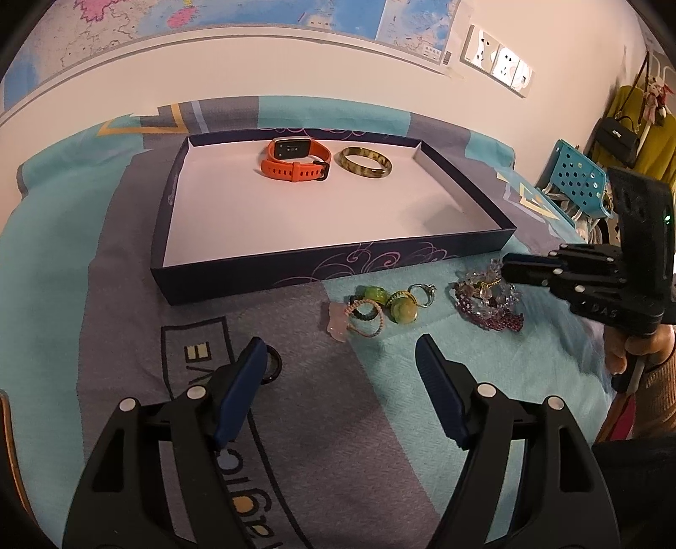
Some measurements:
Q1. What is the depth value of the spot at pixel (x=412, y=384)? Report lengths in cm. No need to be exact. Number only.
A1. 13

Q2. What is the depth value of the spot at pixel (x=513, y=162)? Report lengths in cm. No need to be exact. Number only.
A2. 53

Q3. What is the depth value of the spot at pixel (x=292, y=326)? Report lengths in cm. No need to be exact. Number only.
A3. 14

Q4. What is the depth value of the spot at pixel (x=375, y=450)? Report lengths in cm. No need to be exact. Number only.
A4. 10

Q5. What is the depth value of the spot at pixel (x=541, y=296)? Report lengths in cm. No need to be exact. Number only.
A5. 21

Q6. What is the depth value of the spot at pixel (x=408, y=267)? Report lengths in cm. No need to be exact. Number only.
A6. 19

